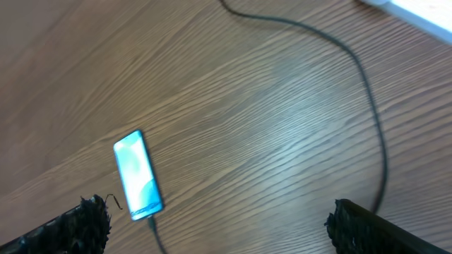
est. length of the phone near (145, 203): 15.6 cm
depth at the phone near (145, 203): 41.9 cm
